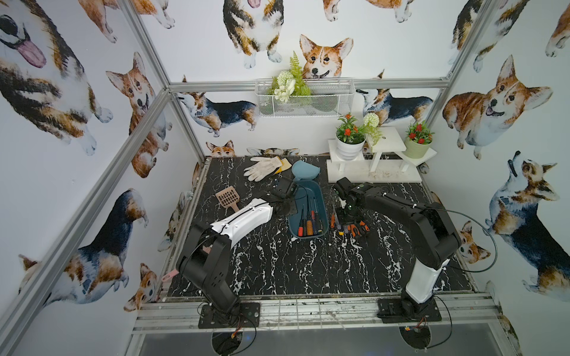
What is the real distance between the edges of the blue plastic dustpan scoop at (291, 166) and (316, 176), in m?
0.14
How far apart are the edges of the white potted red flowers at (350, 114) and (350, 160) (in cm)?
20.3
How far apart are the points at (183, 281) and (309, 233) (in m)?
0.51
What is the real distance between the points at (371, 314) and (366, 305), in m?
0.03
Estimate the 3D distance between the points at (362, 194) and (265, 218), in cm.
29.5
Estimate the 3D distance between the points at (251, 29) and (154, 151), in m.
0.59
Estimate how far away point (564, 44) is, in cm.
56.4
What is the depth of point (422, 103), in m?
1.04
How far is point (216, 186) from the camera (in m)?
1.12
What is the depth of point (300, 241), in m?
0.93
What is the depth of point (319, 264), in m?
0.87
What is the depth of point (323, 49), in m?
0.86
